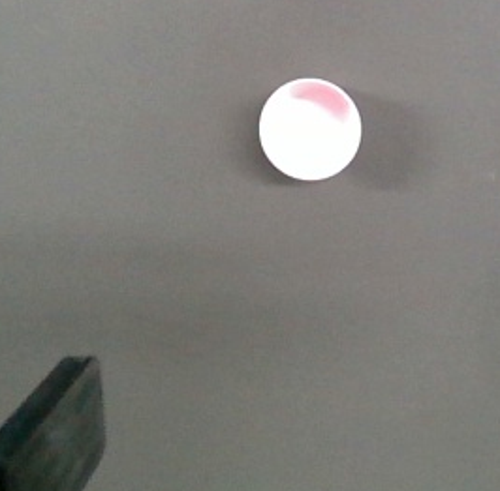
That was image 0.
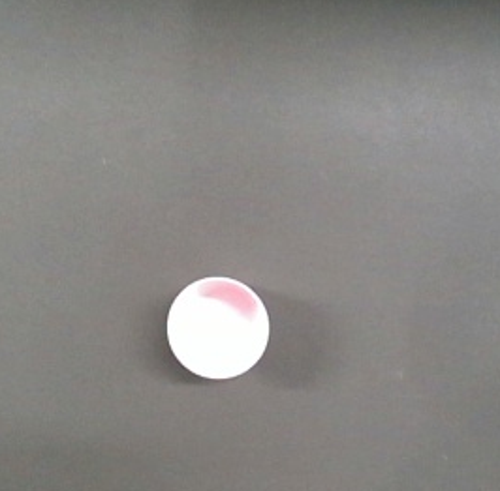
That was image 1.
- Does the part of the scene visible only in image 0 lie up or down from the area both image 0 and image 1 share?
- down
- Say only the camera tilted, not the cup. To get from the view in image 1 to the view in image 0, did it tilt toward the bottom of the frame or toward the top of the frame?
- toward the bottom of the frame
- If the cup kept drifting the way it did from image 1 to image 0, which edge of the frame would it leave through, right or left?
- right
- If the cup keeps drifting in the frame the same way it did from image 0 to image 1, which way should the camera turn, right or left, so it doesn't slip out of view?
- left
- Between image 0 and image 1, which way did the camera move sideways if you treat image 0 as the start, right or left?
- right
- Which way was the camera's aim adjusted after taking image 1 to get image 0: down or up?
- down
